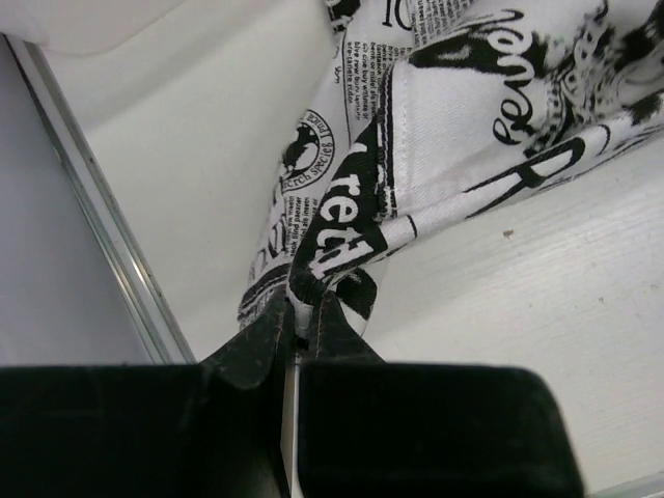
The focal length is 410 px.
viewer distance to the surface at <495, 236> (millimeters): 279
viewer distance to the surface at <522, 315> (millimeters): 286
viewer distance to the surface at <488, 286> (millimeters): 285
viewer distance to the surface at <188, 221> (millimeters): 303
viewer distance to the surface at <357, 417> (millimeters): 32
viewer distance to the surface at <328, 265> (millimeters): 131
